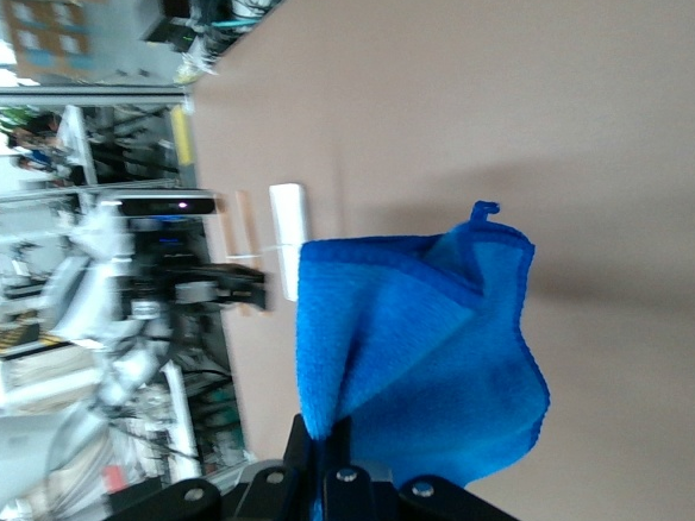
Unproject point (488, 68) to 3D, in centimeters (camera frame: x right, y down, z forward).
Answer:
(15.1, -20.5, 49.3)

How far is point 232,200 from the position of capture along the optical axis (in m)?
1.19

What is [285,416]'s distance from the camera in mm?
1156

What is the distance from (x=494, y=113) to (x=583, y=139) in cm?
10.7

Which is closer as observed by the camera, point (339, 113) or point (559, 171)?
point (559, 171)

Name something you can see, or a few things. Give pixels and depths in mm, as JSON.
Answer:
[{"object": "towel", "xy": [429, 346], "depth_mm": 165}]

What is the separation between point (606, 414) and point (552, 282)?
0.14 metres

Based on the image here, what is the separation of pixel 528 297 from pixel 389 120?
12.01 inches

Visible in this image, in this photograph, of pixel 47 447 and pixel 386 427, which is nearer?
pixel 386 427

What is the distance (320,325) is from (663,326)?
0.36m

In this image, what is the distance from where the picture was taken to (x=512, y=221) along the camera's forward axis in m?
0.50

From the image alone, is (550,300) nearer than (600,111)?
No

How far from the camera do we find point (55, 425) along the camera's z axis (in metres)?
0.80

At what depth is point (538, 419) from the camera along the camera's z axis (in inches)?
6.96

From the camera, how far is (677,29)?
34.8cm

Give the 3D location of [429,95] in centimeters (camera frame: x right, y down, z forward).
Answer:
(10.0, -20.3, 56.9)

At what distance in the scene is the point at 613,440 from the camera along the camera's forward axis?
44.1cm

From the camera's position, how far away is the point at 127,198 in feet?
1.46
